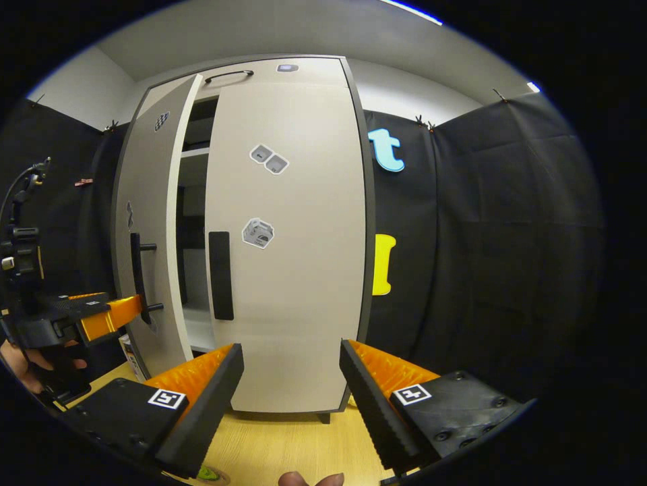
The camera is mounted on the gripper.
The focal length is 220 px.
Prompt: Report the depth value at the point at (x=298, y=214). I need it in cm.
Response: 33.6 cm

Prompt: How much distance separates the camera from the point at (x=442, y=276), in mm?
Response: 1054 mm

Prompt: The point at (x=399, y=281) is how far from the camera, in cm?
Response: 107.8 cm

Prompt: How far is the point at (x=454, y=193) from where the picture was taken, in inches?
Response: 39.1 in

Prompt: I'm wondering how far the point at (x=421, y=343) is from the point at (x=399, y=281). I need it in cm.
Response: 50.3 cm

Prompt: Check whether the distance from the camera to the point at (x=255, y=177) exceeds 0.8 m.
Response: No

